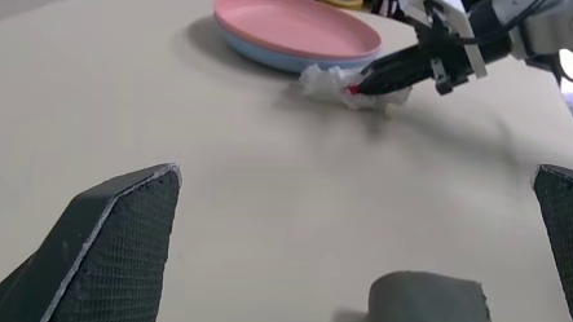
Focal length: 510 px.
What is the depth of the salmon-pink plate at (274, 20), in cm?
58.2
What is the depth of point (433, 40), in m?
0.426
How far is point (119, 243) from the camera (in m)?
0.074
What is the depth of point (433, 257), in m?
0.316
